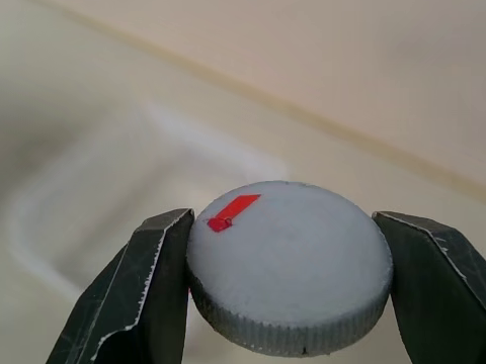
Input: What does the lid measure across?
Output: 4.4 centimetres
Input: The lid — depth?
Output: 8.3 centimetres
